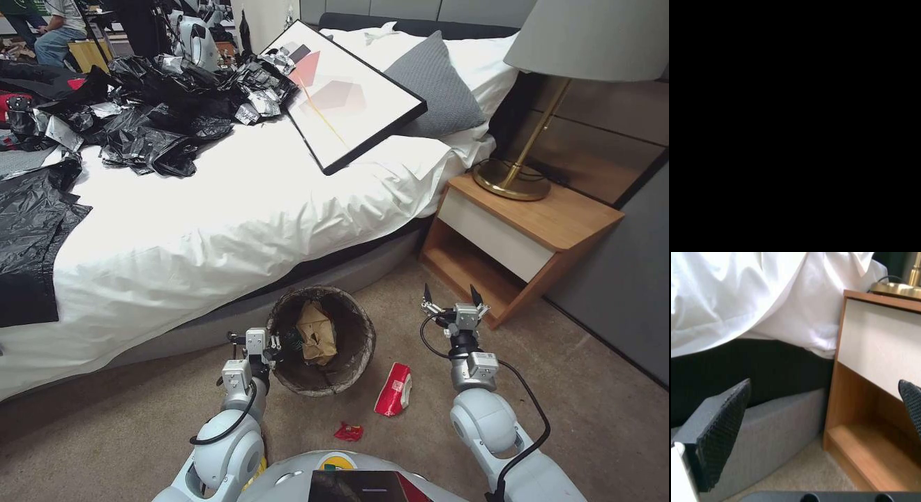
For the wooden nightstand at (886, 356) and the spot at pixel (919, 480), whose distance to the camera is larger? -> The spot at pixel (919, 480)
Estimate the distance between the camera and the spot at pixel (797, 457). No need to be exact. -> 58 cm
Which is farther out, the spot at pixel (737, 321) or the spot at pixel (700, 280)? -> The spot at pixel (737, 321)
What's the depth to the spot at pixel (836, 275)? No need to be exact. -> 44 cm
